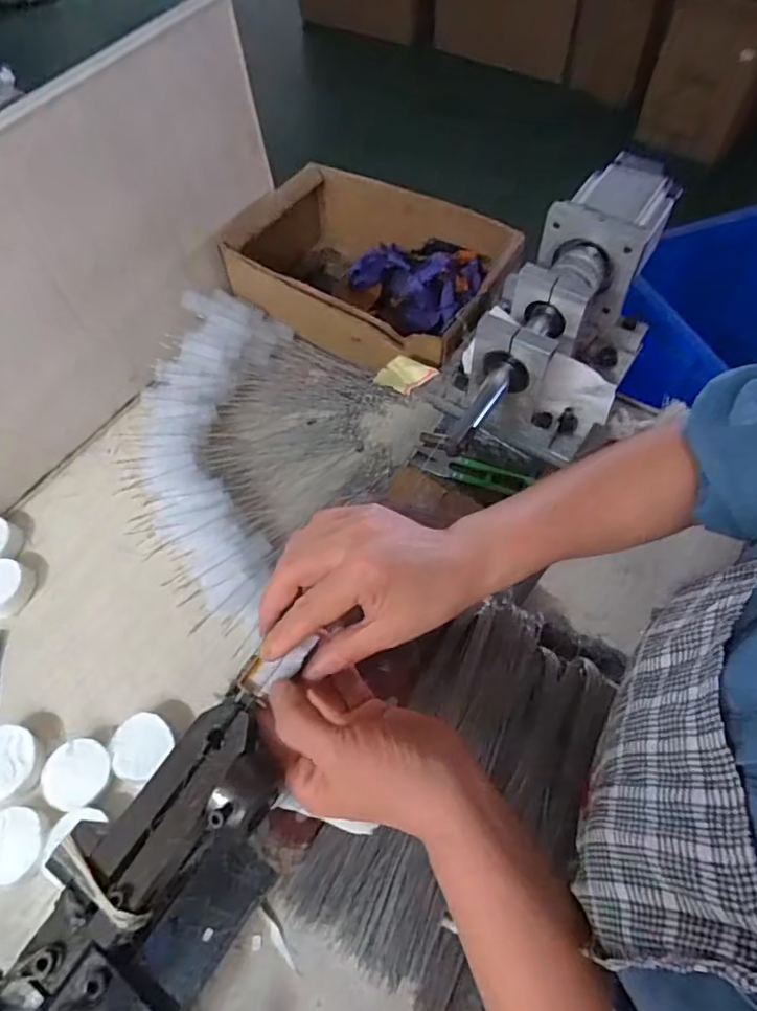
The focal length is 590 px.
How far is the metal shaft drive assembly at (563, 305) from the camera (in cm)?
53.7
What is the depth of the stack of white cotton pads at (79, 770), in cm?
44.7
